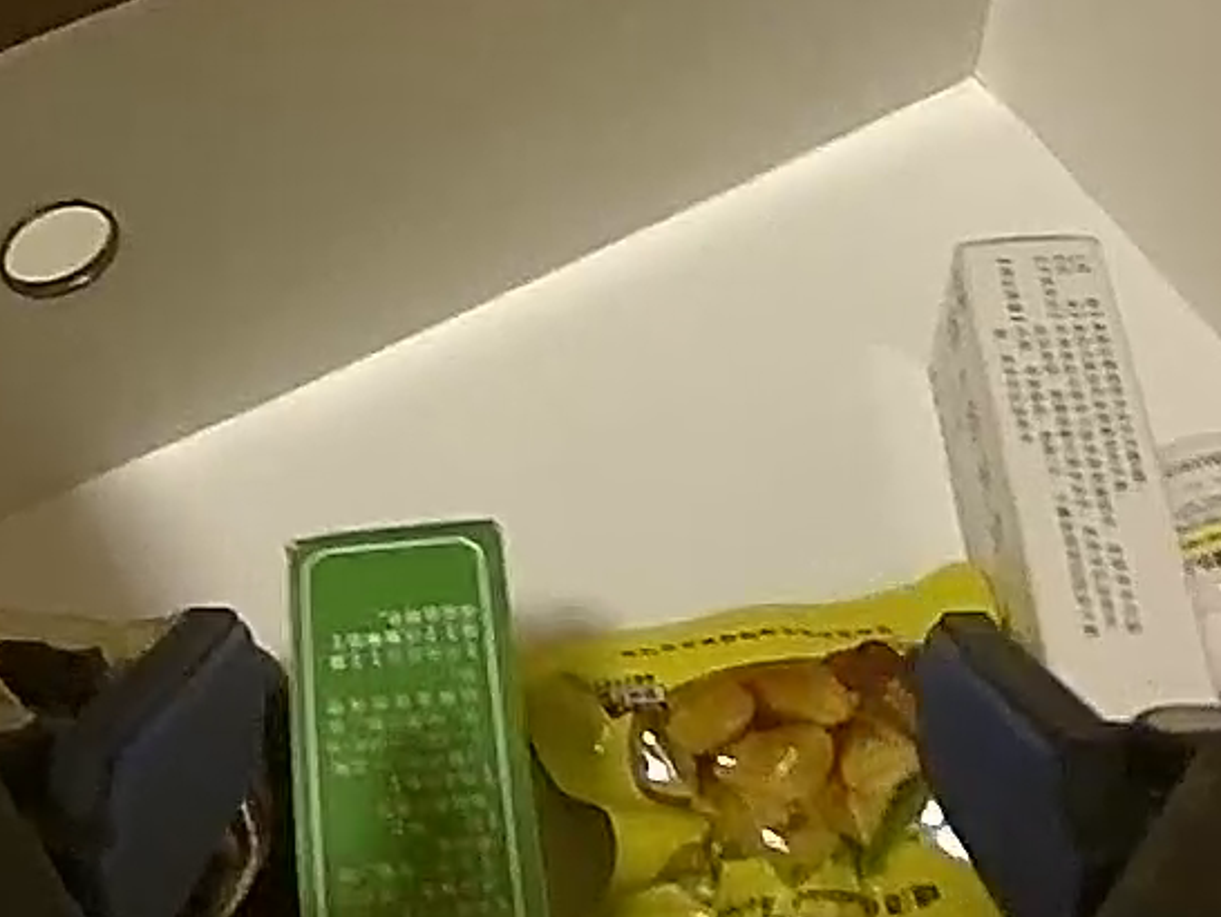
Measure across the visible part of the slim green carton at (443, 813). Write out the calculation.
Physical size ~ 3.1 cm
Opposite edges: (297, 830), (537, 803)
Size in pixels = sqrt((537 - 297)**2 + (830 - 803)**2) = 242 px
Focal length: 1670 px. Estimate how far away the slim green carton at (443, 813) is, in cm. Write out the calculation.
Distance = focal length * physical size / size in pixels = 1670 * 3.1 / 242 = 21.4 cm
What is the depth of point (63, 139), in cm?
23.5
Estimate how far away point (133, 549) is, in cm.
28.7
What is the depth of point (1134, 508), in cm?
25.2
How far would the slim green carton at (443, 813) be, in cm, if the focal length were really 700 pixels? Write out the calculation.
Distance = focal length * physical size / size in pixels = 700 * 3.1 / 242 = 9.0 cm
